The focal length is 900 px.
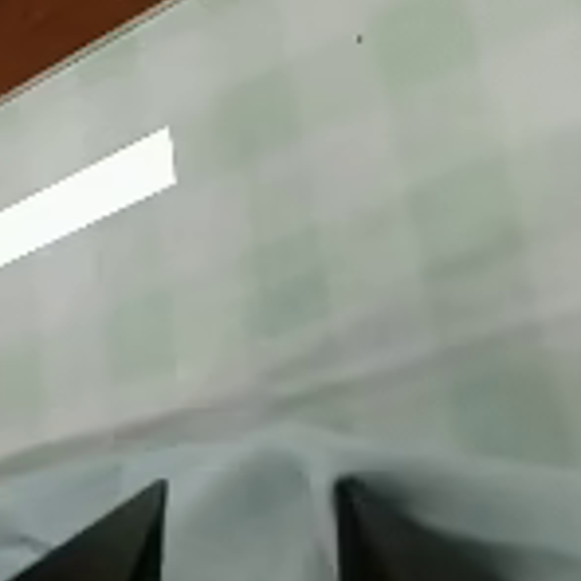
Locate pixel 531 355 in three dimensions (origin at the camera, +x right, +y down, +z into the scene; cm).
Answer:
(8.5, 2.3, 32.2)

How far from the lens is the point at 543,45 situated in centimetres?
34.4

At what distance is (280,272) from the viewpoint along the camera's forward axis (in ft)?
1.259

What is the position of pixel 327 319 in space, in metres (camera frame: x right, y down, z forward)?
(0.015, 0.012, 0.367)

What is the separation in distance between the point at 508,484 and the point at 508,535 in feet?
0.057

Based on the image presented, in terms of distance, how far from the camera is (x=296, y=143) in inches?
15.43

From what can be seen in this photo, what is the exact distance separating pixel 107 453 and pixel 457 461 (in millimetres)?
166

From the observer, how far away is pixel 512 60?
13.75 inches

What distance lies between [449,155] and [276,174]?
0.256 ft

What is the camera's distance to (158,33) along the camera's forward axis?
17.55 inches

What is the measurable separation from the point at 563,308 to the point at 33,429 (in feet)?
0.846

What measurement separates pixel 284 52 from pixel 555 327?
0.174m

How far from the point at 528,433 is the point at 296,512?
0.096 m

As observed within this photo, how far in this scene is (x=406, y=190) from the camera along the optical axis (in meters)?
0.361

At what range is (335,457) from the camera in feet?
1.152

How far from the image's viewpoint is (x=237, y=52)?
417 millimetres

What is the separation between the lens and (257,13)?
0.416m

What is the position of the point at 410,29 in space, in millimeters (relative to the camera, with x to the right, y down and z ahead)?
(48, -106, 374)
